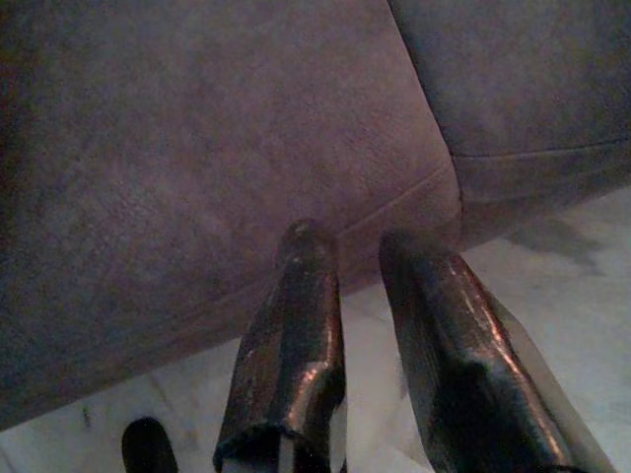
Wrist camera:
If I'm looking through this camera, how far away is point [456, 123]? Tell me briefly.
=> Along the camera's viewing axis, point [456, 123] is 297 mm out.
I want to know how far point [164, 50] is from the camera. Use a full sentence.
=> The distance from the camera to point [164, 50] comes out to 275 mm.
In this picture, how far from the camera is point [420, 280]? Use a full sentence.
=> The estimated depth of point [420, 280] from the camera is 70 mm.
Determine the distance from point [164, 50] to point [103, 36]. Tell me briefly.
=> The straight-line distance between point [164, 50] and point [103, 36] is 48 mm.
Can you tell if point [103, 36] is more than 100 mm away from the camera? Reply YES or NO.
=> YES
